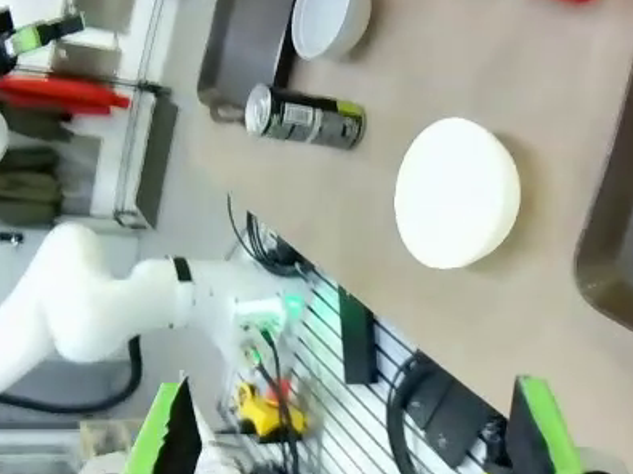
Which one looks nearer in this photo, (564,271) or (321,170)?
(564,271)

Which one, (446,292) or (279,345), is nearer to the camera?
(446,292)

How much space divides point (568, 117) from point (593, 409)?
20.7 cm

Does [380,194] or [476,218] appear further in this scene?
[380,194]

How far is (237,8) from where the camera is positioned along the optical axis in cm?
82.1

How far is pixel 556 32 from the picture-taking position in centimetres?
39.5

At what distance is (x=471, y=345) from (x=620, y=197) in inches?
6.98

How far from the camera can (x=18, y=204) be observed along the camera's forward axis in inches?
143.41

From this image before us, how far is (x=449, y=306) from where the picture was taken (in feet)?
1.604

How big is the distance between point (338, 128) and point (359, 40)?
109 millimetres

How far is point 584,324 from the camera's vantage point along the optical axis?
1.227 feet

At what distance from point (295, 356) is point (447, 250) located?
547 millimetres

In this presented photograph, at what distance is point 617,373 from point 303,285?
24.10 inches

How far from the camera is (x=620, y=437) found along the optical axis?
34.1 centimetres

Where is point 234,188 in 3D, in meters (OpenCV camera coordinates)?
(-0.127, -0.076, 0.897)

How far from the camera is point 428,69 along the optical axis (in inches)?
20.47

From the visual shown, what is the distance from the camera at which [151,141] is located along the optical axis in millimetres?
3893

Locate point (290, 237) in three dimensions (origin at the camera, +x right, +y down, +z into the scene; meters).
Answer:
(-0.032, 0.001, 0.727)

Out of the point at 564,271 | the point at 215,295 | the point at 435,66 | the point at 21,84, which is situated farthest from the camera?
the point at 21,84

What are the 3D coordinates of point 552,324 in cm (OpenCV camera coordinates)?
(17.0, 6.3, 39.6)

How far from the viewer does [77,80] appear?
352.8 cm

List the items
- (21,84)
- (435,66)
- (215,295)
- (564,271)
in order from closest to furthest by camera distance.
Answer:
(564,271), (435,66), (215,295), (21,84)

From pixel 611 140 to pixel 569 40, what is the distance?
3.85 inches
